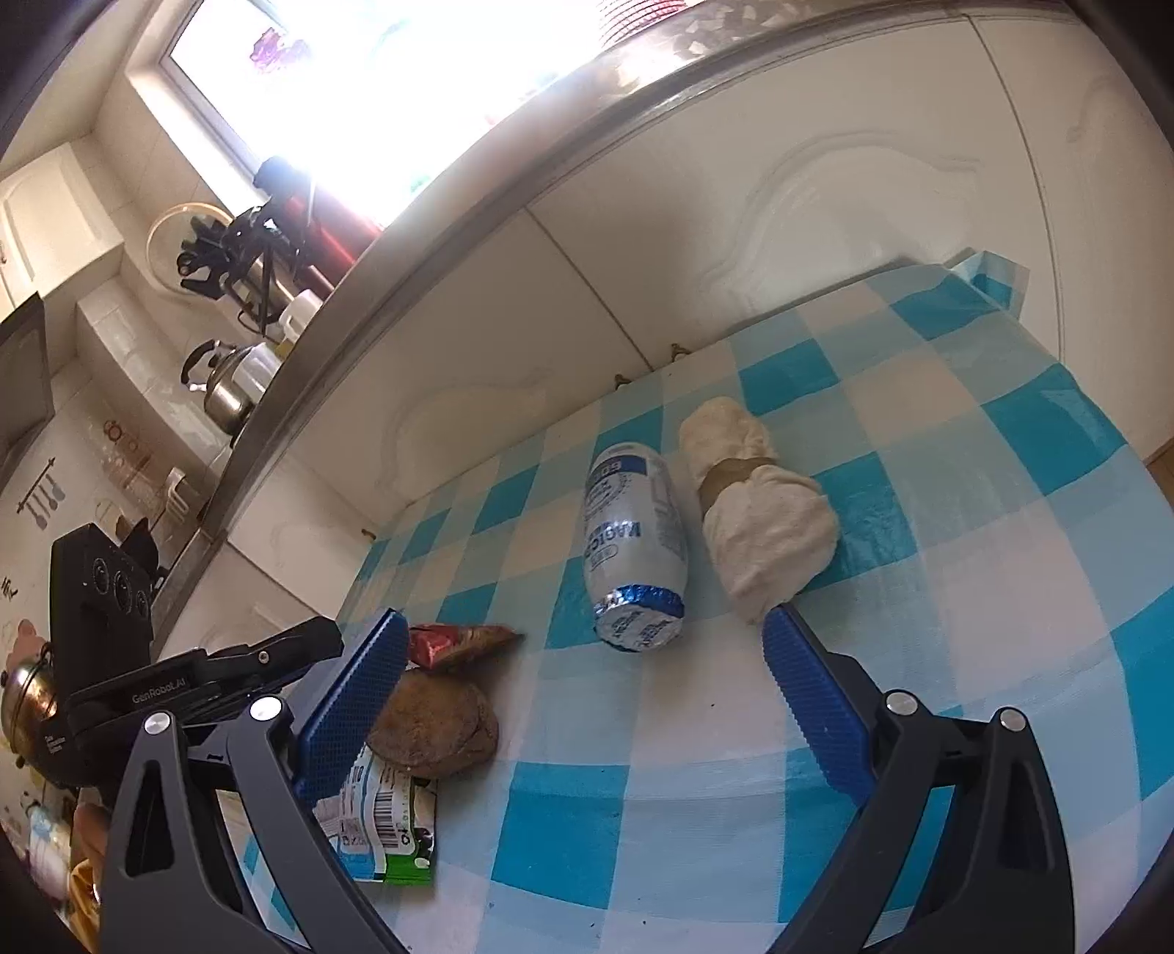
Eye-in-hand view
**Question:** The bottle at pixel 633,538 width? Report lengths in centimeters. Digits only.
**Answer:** 4.0

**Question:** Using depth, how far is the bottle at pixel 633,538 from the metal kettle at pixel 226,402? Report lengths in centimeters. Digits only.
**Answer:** 98.4

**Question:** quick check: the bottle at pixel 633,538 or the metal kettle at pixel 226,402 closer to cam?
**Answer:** bottle

